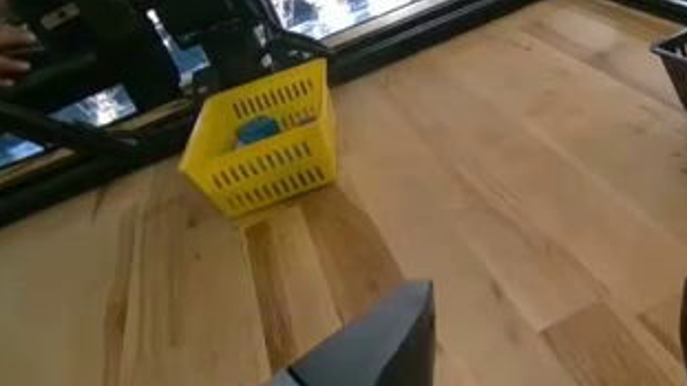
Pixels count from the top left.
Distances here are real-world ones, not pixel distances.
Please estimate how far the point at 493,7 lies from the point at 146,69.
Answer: 486 mm
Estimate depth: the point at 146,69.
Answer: 1027 mm
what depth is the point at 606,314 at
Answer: 339 mm
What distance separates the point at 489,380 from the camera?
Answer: 336 mm
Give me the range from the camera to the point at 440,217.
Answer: 477 mm
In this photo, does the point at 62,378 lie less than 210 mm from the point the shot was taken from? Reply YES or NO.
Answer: NO
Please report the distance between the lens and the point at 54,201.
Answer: 774 mm
